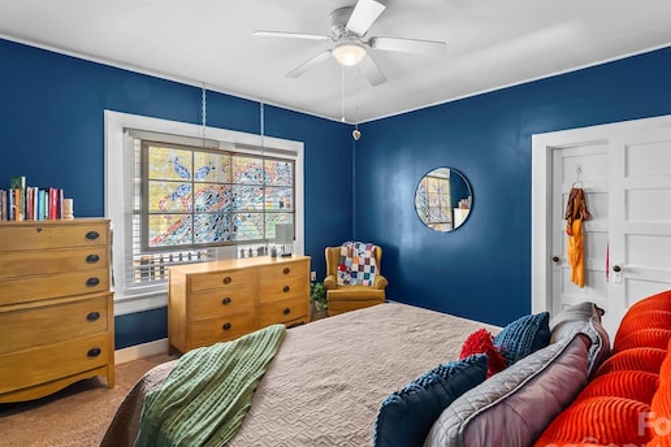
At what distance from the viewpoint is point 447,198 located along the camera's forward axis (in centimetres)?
413

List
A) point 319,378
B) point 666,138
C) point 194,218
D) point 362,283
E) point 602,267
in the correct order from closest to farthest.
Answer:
point 319,378, point 666,138, point 602,267, point 194,218, point 362,283

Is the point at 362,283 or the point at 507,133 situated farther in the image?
the point at 362,283

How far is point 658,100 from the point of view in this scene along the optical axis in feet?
8.65

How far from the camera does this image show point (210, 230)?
389cm

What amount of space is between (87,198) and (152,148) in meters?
0.69

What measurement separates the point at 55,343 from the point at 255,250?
1.98m

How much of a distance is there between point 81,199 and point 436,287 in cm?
365

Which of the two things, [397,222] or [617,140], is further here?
[397,222]

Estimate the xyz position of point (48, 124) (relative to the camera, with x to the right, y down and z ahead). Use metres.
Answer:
(-2.26, -0.79, 2.98)

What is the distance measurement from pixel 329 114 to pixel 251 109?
3.60 ft

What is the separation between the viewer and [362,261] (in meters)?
4.59

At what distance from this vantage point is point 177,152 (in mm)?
3629

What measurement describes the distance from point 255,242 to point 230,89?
1.70 metres

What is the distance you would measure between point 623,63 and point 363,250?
317 cm

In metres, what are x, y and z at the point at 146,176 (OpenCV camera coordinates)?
(-1.74, -0.45, 3.46)

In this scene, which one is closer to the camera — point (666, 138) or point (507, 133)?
point (666, 138)

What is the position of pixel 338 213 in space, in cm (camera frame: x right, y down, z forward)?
(6, -15, 511)

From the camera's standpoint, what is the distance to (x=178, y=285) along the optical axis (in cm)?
334

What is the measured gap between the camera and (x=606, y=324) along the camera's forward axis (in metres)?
2.88

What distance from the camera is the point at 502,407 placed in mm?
779

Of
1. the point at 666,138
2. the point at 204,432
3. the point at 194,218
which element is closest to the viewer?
the point at 204,432

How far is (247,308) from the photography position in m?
3.57
